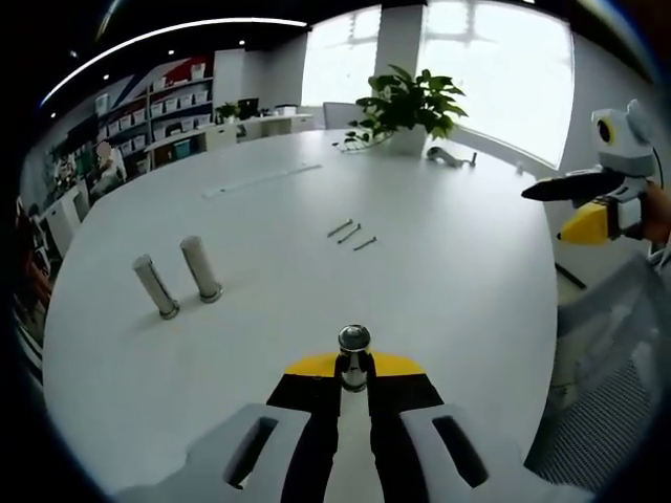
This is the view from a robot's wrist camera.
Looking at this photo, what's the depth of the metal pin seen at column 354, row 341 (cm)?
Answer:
approximately 9.4 cm
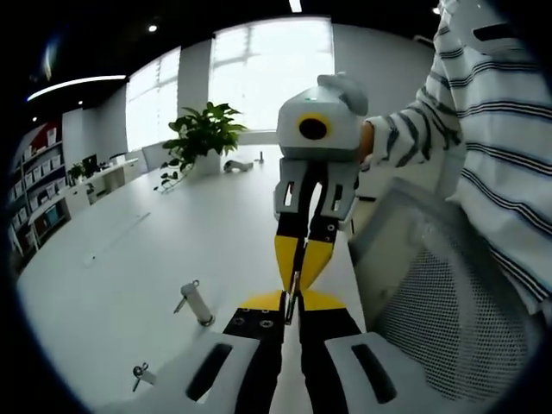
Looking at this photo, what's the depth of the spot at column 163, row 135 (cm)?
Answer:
approximately 255.1 cm
